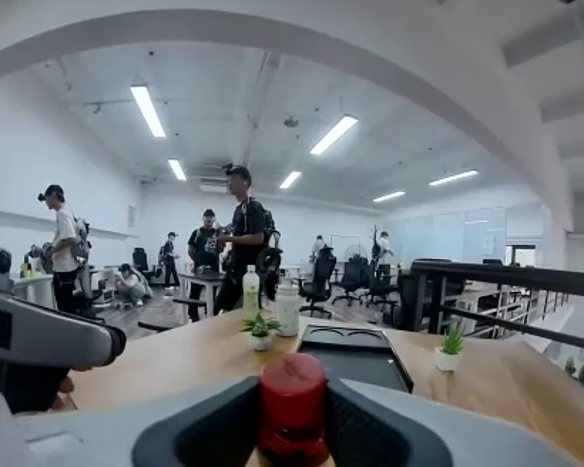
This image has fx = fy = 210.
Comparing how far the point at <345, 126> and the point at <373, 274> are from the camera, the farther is the point at <373, 274>.
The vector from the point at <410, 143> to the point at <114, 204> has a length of 21.9ft.
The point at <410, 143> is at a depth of 13.2ft.
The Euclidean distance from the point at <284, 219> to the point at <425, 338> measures 17.5ft.
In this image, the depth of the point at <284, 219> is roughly 19.2ft.
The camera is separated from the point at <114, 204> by 14.4ft.
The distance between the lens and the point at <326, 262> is 10.1ft.
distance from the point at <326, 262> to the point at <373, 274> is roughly 4.8ft
